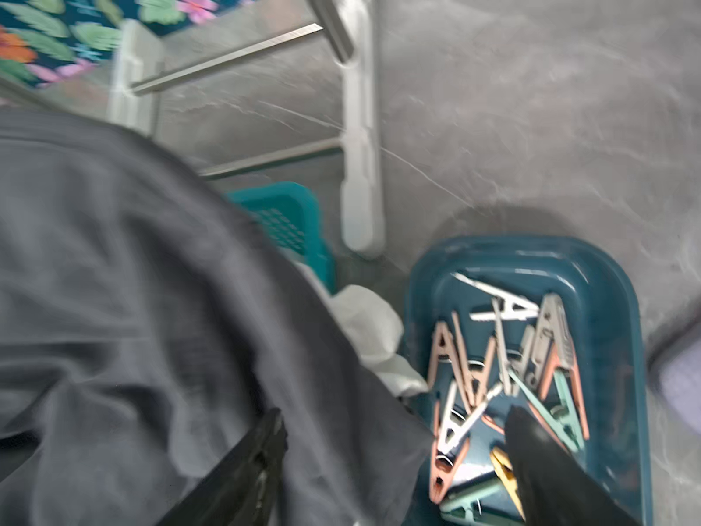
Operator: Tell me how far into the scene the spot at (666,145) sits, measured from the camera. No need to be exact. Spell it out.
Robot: Twenty-three centimetres
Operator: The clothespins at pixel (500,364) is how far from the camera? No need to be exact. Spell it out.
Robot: Twenty-five centimetres
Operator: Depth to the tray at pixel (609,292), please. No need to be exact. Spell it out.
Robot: Twenty centimetres
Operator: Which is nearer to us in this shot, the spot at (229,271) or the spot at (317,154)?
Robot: The spot at (229,271)
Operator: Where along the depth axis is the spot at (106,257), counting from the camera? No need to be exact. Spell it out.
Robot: Fourteen centimetres
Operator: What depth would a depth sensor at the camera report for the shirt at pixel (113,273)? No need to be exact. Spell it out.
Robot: Fourteen centimetres
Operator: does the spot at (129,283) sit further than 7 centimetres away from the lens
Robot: Yep
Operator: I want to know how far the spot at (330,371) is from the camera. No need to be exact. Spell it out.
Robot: Sixteen centimetres
